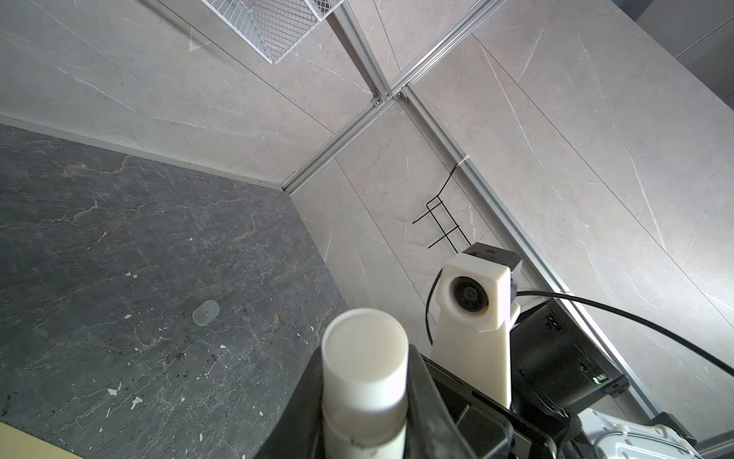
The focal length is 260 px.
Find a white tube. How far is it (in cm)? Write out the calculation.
Position in the image: (365, 338)
Opposite edges: (323, 383), (405, 383)
Size in pixels = 405 - 323 = 82 px
Actual size ≈ 2.0 cm
Depth = focal length × actual size / size in pixels = 260 × 2.0 / 82 = 6.3 cm
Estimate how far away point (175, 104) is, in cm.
44.5
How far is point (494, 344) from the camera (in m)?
0.149
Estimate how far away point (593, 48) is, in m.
0.601
